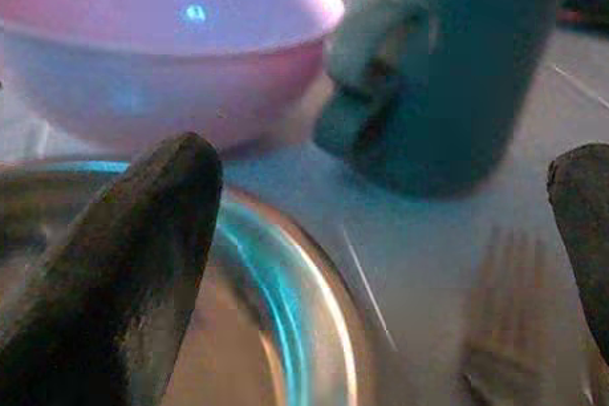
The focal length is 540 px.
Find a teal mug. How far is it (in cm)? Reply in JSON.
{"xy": [443, 53], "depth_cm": 17.4}
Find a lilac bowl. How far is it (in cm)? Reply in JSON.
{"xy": [138, 35], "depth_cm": 24.1}
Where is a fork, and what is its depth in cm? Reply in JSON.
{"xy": [503, 332], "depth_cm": 16.2}
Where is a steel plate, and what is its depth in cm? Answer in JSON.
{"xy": [231, 352], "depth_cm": 13.9}
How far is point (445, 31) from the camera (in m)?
0.171
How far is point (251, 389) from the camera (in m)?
0.131
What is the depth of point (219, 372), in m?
0.135
